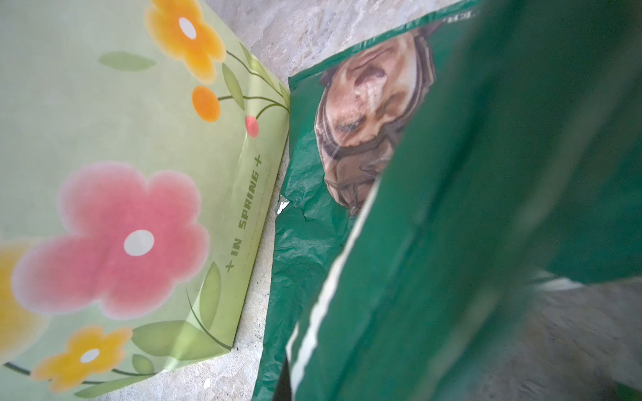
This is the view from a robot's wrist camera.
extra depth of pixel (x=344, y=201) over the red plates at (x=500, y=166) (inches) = not in the image
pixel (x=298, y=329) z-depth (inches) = 3.7
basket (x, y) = not found
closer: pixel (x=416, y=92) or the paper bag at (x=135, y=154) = paper bag at (x=135, y=154)
